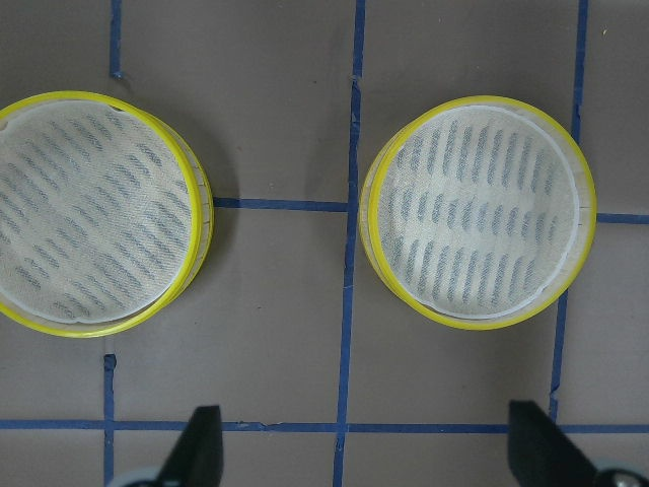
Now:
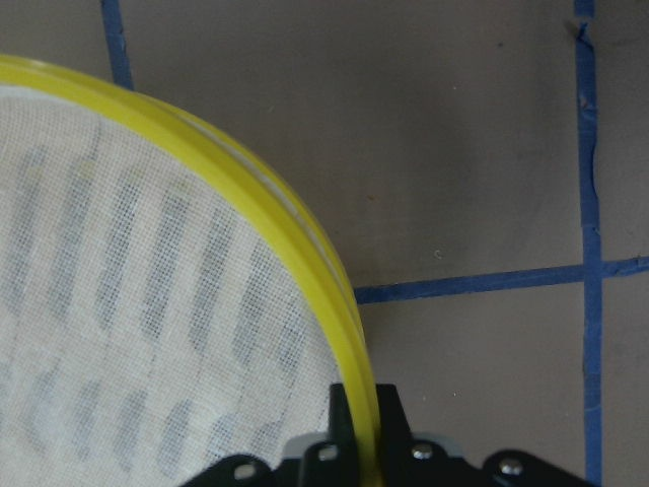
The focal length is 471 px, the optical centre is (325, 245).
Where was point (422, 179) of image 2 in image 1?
[268, 143]
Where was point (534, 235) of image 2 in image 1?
[324, 183]
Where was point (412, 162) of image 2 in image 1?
[264, 133]
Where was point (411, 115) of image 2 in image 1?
[266, 109]
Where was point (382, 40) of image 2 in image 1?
[256, 68]
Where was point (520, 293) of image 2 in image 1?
[314, 214]
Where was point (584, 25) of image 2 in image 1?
[356, 81]
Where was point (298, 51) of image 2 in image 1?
[212, 66]
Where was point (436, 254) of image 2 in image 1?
[271, 185]
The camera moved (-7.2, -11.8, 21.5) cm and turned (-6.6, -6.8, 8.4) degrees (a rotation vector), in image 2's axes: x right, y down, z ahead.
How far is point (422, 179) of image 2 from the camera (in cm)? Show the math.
Match in image 1: (268, 143)
Lens distortion: small
Without the rotation = (268, 143) rotated by (6.6, 6.8, -8.4) degrees = (305, 92)
Parallax in x = 305 - 422 = -117 px
Pixels from centre = 305 - 325 = -20 px
Depth = (focal length * move right - pixels from centre * move ahead) / parallax = (471 * (-7.2) - (-20) * 21.5) / (-117) = (-3391.2 - (-430)) / (-117) = -2961.2 / (-117) = 25.3 cm
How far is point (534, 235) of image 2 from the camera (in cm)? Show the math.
Match in image 1: (324, 183)
Lens distortion: small
Without the rotation = (324, 183) rotated by (6.6, 6.8, -8.4) degrees = (367, 123)
Parallax in x = 367 - 534 = -167 px
Pixels from centre = 367 - 325 = 42 px
Depth = (focal length * move right - pixels from centre * move ahead) / parallax = (471 * (-7.2) - 42 * 21.5) / (-167) = (-3391.2 - 903) / (-167) = -4294.2 / (-167) = 25.7 cm
